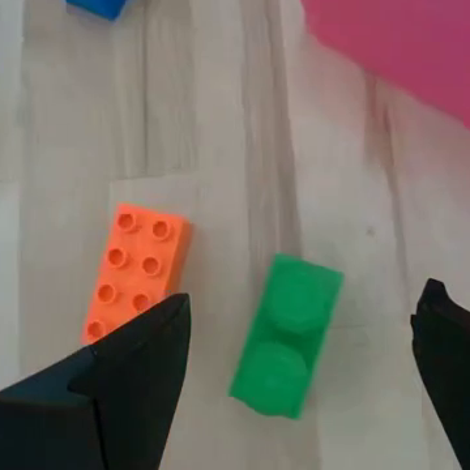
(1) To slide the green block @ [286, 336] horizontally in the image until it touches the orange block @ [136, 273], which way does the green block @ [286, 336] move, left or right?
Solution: left
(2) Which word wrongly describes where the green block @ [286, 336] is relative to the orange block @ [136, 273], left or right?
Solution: left
